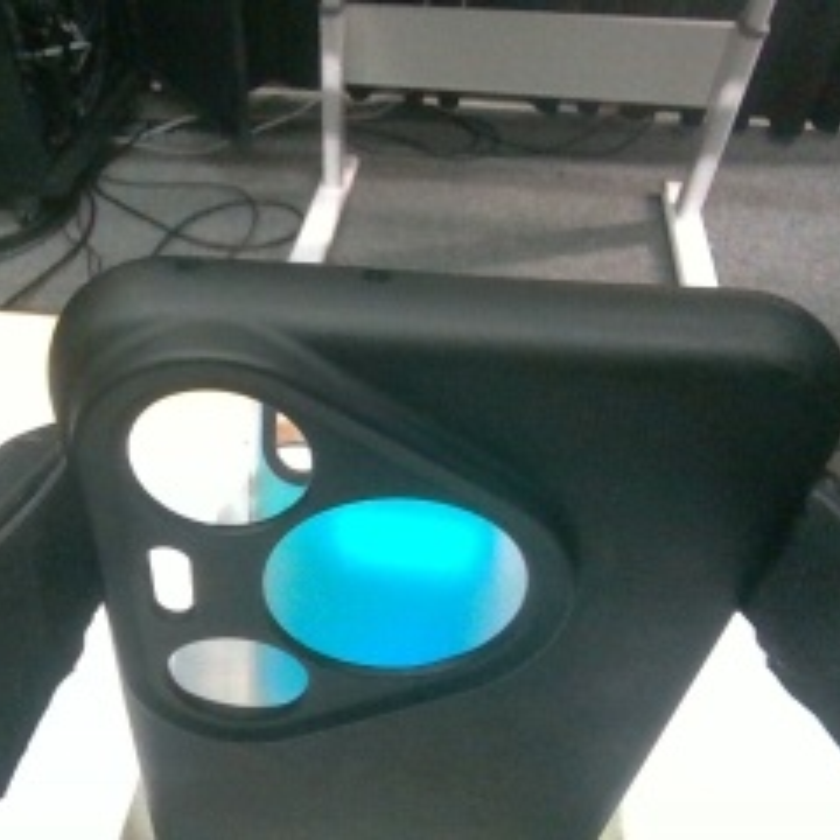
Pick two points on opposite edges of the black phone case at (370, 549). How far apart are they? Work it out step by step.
True size ≈ 7.3 cm
Opposite edges: (99, 549), (778, 549)
Size in pixels = 778 - 99 = 679 px
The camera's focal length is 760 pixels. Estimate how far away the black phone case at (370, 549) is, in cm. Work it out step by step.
Distance = focal length × true size / size in pixels = 760 × 7.3 / 679 = 8.2 cm
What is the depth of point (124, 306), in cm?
7.1
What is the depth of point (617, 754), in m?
0.099
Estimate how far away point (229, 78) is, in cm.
153.0
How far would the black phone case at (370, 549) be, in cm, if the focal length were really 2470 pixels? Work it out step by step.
Distance = focal length × true size / size in pixels = 2470 × 7.3 / 679 = 26.6 cm
